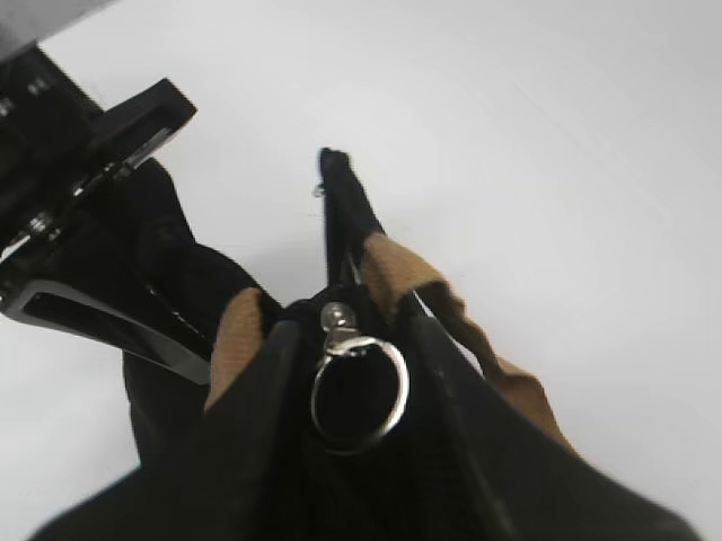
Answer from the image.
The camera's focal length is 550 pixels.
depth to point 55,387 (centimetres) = 33
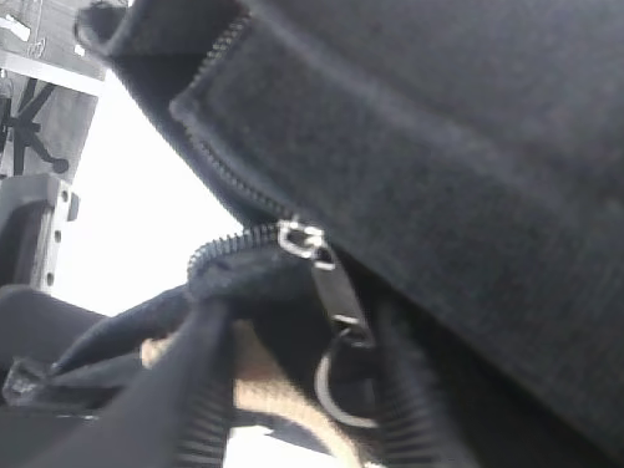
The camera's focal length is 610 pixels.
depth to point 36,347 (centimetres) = 17
